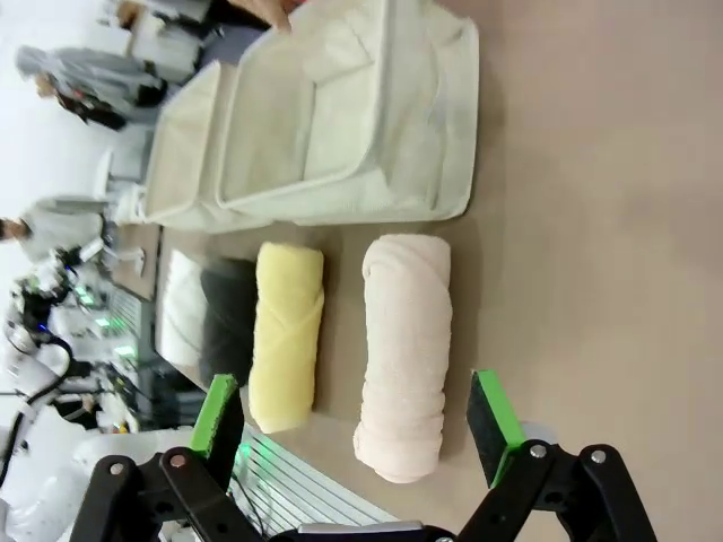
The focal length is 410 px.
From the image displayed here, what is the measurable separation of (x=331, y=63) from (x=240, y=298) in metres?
0.342

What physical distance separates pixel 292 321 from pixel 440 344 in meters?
0.185

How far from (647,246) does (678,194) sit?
1.81 inches

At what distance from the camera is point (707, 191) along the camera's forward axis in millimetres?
209

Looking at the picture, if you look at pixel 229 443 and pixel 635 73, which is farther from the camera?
pixel 635 73

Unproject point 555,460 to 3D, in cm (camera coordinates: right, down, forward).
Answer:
(5.0, 4.7, 9.1)

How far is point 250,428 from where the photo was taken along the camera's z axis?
88.1 cm

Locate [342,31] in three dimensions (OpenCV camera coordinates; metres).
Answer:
(-0.022, -0.283, 0.407)

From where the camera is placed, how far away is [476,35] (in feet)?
1.144

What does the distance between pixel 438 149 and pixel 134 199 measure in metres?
2.288

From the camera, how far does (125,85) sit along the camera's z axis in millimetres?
1919

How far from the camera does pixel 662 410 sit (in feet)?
0.737

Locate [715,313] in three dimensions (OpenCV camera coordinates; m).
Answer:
(0.242, 0.023, 0.204)

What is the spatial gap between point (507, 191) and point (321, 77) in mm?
325

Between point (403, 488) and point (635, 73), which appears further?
point (403, 488)

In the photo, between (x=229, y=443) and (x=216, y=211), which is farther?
(x=216, y=211)

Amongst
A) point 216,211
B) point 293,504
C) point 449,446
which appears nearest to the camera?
point 449,446

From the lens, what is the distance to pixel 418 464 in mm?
323

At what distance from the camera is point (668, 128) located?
0.229 meters

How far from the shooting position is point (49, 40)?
2.776 m

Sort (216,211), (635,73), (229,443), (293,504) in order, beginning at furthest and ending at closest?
(293,504) → (216,211) → (635,73) → (229,443)

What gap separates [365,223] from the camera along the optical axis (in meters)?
0.450

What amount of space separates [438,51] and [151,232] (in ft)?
5.915
